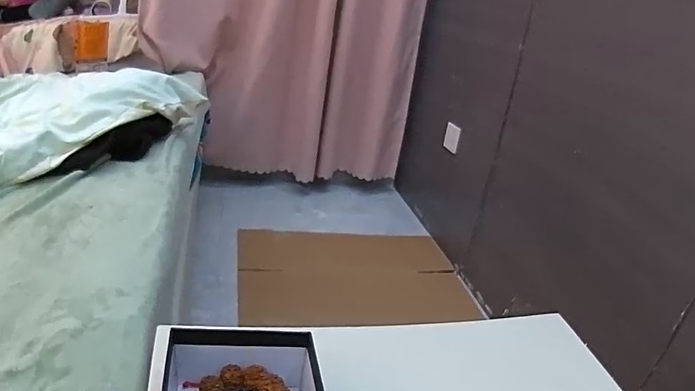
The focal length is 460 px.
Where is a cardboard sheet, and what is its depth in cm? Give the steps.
Position in the image: (294, 279)
Edges: (238, 277), (458, 277)
Size in the image = 458 − 238 = 220 px
True size ≈ 66.3 cm
Depth = focal length × true size ÷ size in the image = 460 × 66.3 ÷ 220 = 138.6 cm
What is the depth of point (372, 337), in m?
0.429
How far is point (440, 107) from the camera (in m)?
1.529
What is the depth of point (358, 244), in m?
1.500
